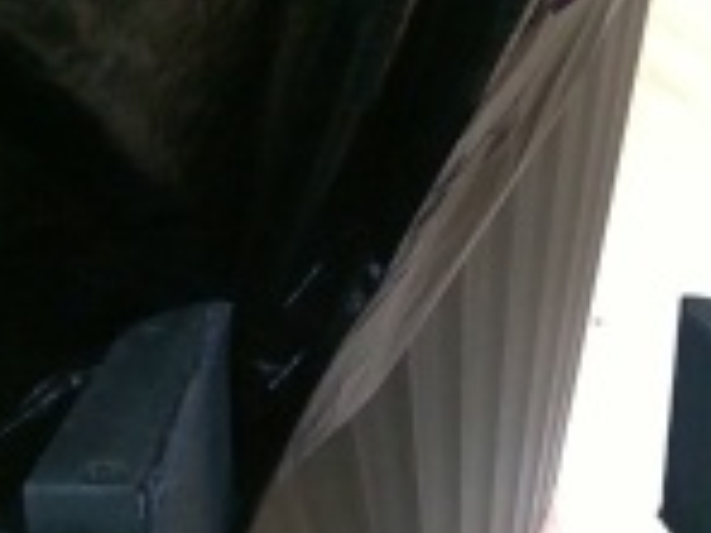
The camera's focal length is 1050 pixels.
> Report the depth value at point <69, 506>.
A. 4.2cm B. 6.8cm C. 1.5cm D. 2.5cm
B. 6.8cm
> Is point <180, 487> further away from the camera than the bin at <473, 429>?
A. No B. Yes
A. No
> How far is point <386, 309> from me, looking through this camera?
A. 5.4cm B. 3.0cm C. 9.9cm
C. 9.9cm
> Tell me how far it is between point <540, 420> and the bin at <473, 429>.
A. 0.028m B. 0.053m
A. 0.028m
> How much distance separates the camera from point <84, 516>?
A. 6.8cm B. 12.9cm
A. 6.8cm
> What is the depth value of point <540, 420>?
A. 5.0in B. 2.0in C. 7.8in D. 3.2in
C. 7.8in
